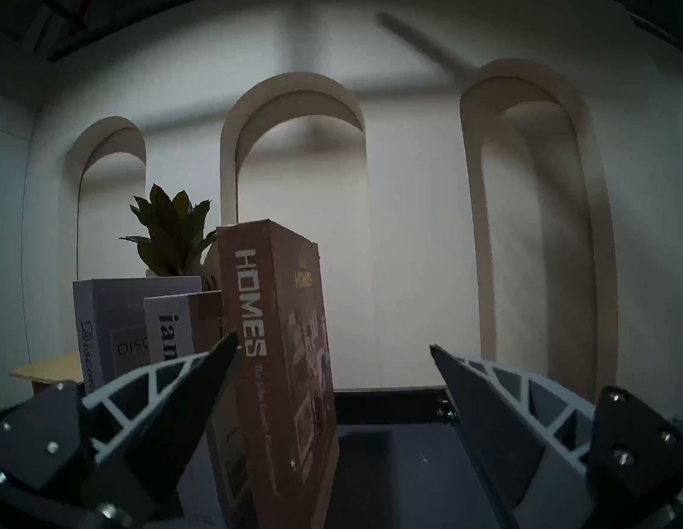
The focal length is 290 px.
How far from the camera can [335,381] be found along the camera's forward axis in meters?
1.616

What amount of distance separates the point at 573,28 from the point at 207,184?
8.011 feet

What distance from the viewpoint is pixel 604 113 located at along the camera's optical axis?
4.439 ft

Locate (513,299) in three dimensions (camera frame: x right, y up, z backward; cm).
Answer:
(95.0, -18.9, -154.5)

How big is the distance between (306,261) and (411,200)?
1.251m

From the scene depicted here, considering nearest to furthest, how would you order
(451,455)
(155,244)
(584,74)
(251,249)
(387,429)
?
(251,249)
(451,455)
(387,429)
(155,244)
(584,74)

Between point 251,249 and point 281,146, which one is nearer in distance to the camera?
point 251,249

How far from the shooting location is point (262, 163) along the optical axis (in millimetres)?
1721

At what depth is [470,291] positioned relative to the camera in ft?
4.564

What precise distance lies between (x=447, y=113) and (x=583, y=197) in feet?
3.096

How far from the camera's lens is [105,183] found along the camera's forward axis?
1817 millimetres

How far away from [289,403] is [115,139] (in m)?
2.476

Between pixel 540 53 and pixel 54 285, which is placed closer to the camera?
pixel 540 53

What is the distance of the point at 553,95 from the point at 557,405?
2.208m

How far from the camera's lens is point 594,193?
4.742ft

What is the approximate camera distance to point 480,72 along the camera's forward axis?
1483 mm

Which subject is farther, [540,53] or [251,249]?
[540,53]

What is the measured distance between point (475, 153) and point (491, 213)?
355 mm

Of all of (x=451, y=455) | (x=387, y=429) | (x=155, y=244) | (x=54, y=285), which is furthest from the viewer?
(x=54, y=285)

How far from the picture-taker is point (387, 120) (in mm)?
1472

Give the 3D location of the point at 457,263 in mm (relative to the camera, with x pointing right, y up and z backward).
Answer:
(564, 5, -1404)

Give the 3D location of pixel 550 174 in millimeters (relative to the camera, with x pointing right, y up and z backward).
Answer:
(1203, 518, -1550)

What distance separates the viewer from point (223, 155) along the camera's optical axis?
5.204 ft
